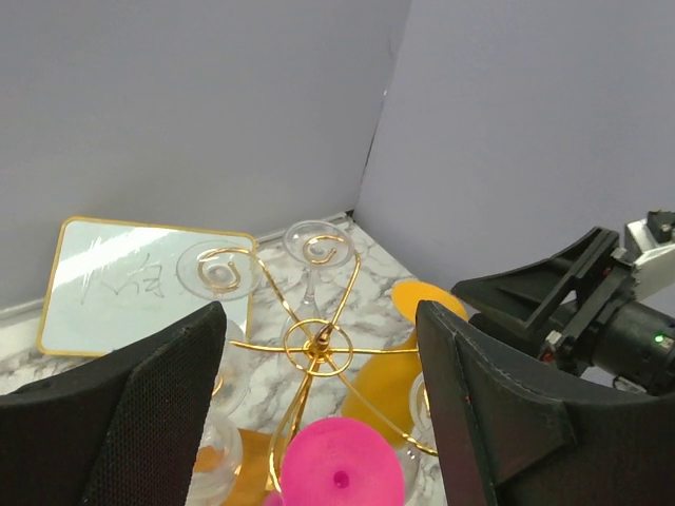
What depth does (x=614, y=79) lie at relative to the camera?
0.578m

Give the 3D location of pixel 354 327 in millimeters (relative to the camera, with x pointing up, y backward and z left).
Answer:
(-131, -788, -26)

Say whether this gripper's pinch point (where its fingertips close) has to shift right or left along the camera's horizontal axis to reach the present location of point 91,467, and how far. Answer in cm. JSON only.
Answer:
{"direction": "left", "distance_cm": 3.4}

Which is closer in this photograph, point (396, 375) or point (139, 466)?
point (139, 466)

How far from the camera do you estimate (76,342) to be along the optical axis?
0.598 metres

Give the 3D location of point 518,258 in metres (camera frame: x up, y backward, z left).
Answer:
(0.000, -0.784, -0.337)

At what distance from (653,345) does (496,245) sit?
0.565 meters

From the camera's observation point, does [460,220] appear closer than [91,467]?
No

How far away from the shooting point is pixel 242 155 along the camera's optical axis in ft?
2.539

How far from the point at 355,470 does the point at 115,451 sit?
20.1 cm

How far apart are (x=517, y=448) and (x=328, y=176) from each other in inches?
36.47

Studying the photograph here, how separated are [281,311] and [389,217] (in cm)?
39.0

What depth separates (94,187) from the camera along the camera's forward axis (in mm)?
633

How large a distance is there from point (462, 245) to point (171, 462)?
0.836m

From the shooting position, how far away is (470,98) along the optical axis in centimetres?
75.9

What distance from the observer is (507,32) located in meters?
0.670

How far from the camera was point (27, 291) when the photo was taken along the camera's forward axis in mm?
668

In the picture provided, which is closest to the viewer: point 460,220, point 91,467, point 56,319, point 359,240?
point 91,467

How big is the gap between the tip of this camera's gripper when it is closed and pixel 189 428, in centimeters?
5.8

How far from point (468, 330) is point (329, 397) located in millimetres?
591

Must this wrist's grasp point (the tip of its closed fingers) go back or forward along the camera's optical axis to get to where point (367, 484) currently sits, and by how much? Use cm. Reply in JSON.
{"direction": "forward", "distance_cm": 9.4}

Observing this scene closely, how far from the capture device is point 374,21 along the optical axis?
2.539ft

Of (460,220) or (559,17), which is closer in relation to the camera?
(559,17)

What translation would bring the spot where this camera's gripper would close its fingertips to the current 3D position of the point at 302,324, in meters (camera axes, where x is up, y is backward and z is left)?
(-0.037, -0.199, 0.026)

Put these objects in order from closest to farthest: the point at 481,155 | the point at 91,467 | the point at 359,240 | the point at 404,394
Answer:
the point at 91,467
the point at 404,394
the point at 481,155
the point at 359,240

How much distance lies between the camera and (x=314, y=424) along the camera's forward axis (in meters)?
0.259

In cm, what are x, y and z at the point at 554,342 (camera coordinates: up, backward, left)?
(-5.8, -28.7, -14.9)
